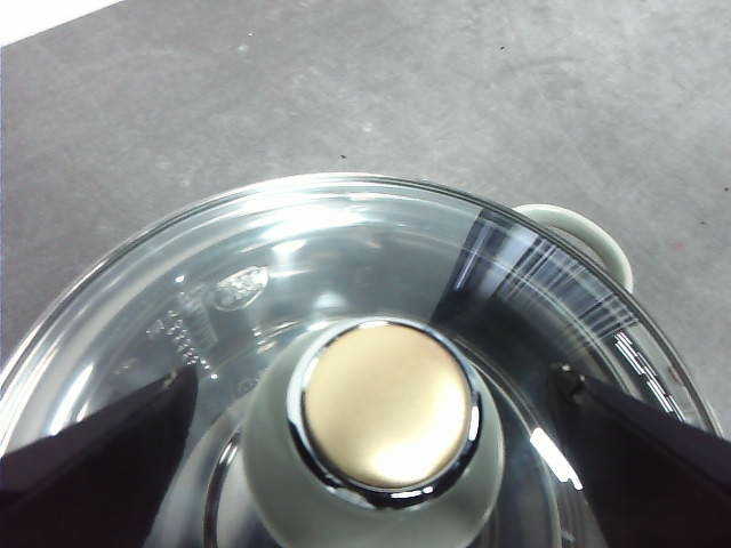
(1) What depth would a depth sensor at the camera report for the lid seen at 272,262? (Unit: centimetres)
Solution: The photo places the lid seen at 272,262 at a depth of 22.3 cm.
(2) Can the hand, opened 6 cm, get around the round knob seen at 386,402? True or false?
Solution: true
